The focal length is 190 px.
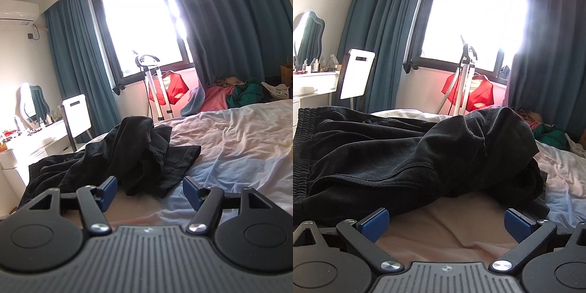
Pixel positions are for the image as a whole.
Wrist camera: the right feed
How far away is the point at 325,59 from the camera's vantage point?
1.487m

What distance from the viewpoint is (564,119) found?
1593 millimetres

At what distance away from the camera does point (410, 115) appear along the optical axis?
0.626 m

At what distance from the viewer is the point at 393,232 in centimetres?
21.7

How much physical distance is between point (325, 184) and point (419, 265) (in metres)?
0.190

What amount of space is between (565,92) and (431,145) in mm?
1848

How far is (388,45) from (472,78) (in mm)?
909

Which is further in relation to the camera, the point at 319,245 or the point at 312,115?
the point at 312,115

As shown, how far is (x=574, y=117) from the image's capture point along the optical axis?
158.6cm

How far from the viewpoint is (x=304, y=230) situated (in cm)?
6.9

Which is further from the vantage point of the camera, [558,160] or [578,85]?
[578,85]

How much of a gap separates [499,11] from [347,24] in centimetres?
160.8

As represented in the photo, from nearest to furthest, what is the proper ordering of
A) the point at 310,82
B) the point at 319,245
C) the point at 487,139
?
the point at 319,245 < the point at 487,139 < the point at 310,82

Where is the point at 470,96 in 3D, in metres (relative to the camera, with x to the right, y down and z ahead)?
(0.236, -0.390, 1.432)

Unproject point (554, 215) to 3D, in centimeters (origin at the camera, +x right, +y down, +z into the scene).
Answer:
(22.3, 13.0, 30.1)

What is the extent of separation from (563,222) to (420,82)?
1737 mm

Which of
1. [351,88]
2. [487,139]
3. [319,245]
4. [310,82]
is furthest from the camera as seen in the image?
[351,88]

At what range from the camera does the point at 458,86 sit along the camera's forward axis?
1241mm

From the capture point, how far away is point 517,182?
313 millimetres

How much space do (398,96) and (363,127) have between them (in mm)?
1561

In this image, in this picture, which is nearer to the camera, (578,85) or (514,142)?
(514,142)

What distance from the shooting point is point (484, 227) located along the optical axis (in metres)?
0.254

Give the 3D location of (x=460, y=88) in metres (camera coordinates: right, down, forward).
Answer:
(0.137, -0.385, 1.227)
